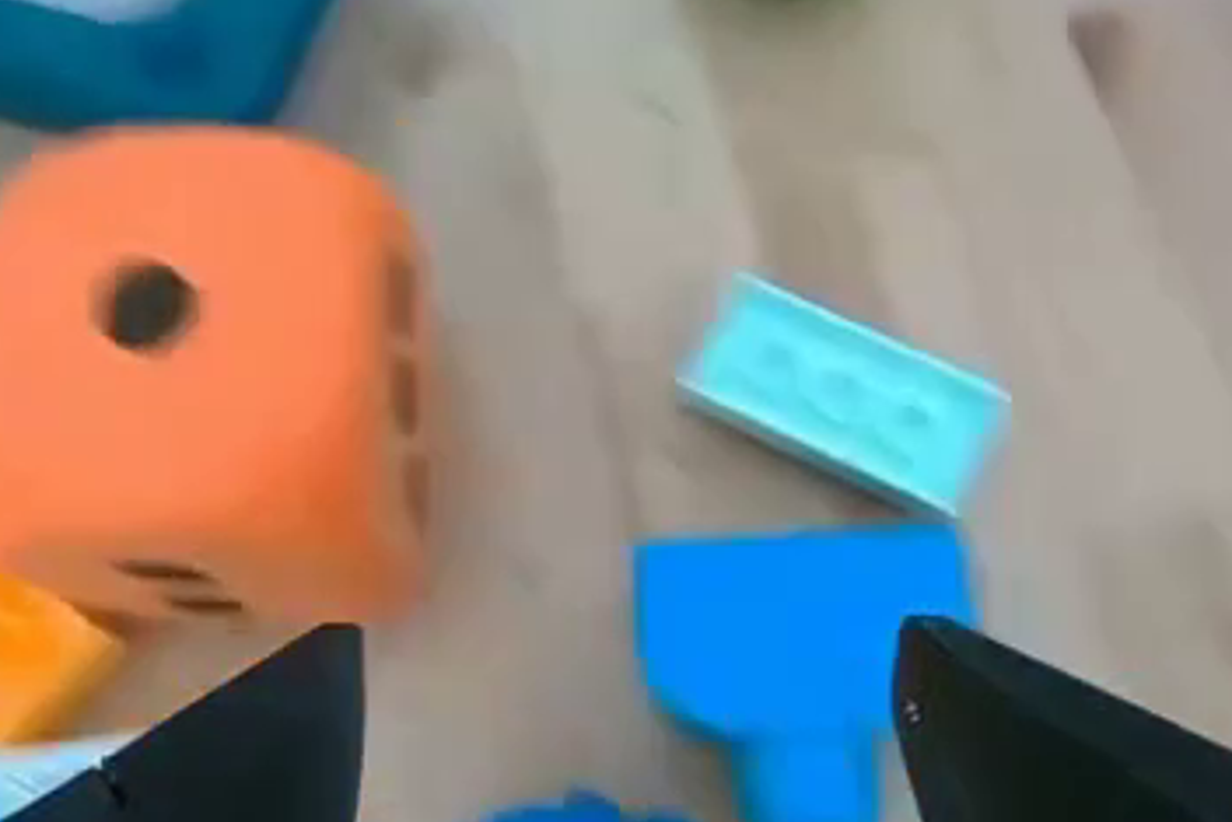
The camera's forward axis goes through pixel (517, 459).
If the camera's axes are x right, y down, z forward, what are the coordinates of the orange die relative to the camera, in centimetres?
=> (-5.5, -1.6, 19.0)
